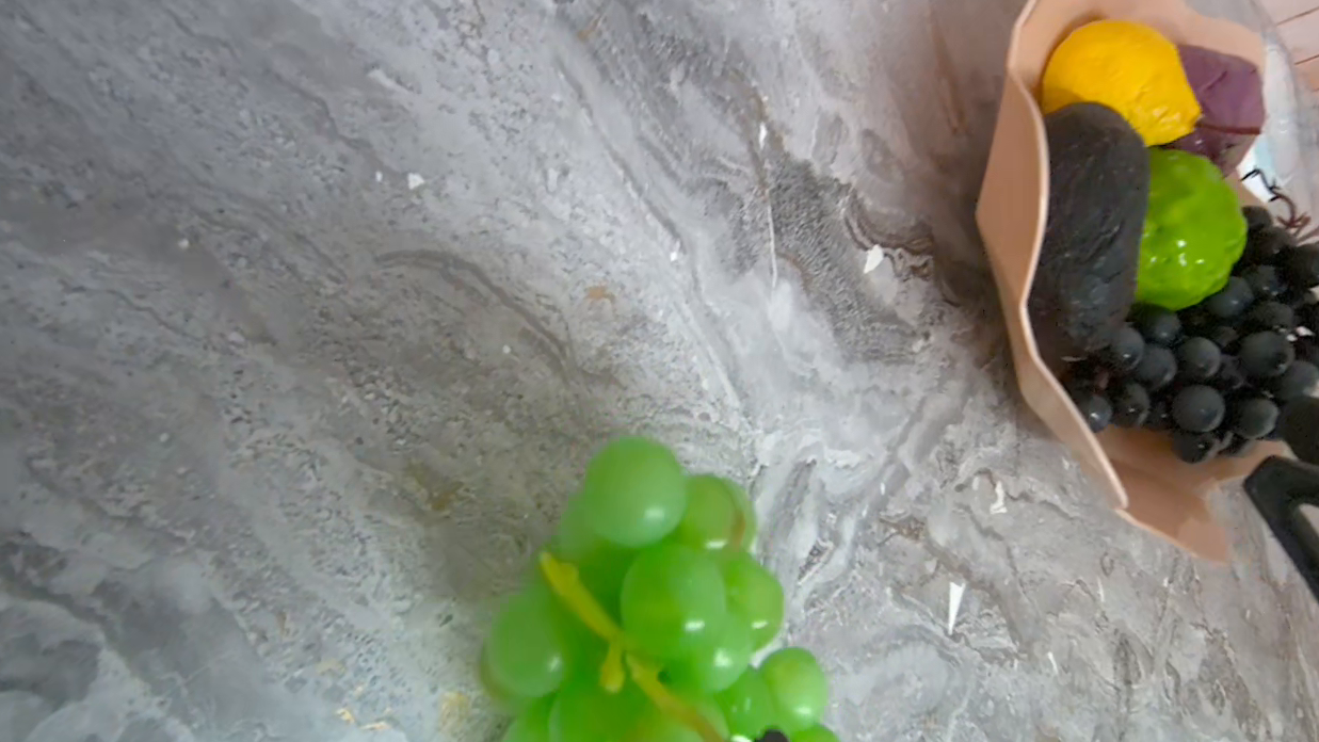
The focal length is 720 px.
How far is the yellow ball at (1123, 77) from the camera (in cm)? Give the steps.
Real span ~ 5.8 cm
Endpoints: (1051, 56), (1197, 100)
Apparent span = sqrt((1197 - 1051)**2 + (100 - 56)**2) = 152 px
Distance = focal length * real span / apparent span = 720 * 5.8 / 152 = 27.5 cm
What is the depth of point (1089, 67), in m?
0.289
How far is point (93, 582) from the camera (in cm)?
12.8
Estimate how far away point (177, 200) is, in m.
0.139
